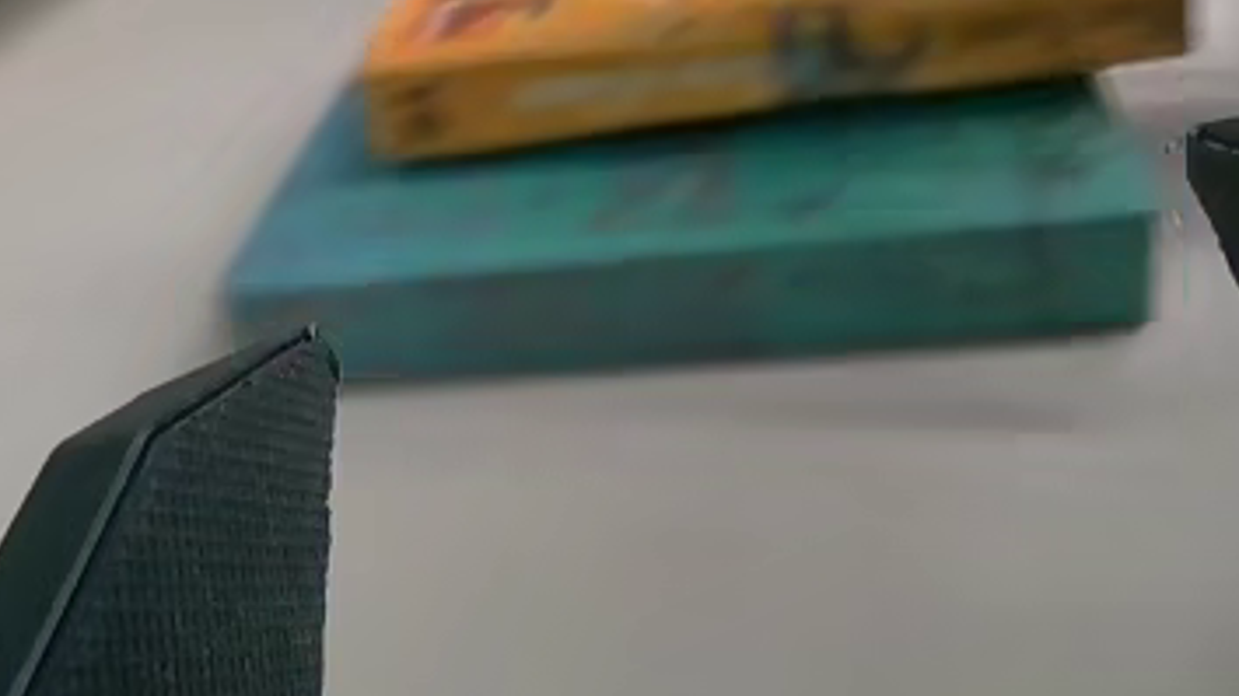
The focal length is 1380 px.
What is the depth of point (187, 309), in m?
0.360
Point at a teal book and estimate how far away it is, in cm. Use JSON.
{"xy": [967, 218], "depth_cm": 30.8}
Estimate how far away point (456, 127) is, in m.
0.354
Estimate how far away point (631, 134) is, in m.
0.360
